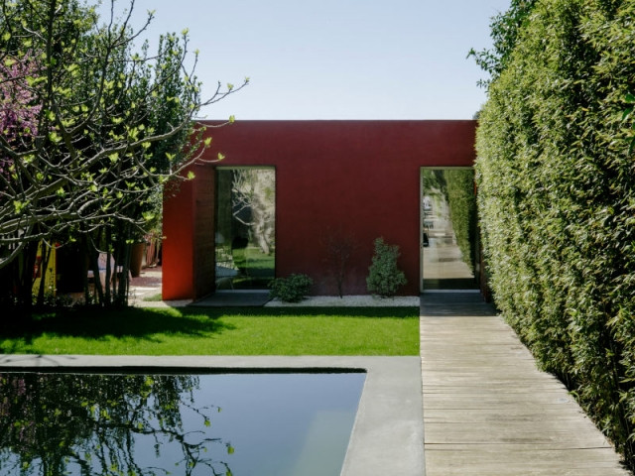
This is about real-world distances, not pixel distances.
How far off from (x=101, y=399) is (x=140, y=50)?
7.23m

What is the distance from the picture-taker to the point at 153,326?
10.3 meters

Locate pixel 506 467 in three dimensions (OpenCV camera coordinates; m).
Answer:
(1.16, 1.41, 4.27)

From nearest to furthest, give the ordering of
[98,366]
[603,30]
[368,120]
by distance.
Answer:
[603,30] < [98,366] < [368,120]

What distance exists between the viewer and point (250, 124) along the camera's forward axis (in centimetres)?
1405

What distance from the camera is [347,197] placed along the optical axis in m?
14.0

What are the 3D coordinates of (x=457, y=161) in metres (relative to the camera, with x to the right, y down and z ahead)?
(2.81, -1.54, 13.88)

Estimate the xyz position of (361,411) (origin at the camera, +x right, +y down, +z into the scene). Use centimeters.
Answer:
(36, 141, 564)

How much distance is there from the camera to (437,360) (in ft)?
24.9

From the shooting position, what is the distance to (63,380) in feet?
22.8

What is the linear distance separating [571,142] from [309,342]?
4797mm

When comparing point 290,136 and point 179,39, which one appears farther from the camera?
point 290,136

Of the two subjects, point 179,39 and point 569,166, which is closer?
point 569,166

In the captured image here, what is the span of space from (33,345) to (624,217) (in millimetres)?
7520

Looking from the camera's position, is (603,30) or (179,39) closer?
(603,30)

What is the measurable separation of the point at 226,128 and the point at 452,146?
4.55 m

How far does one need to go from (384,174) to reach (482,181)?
10.4 feet

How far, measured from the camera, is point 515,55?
748cm

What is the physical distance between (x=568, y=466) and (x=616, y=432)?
1.31 ft

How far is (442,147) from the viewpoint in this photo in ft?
45.6

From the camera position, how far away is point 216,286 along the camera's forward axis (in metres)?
14.9

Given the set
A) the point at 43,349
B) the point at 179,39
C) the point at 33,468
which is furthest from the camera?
the point at 179,39

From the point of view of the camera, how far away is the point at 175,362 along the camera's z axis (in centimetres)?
731
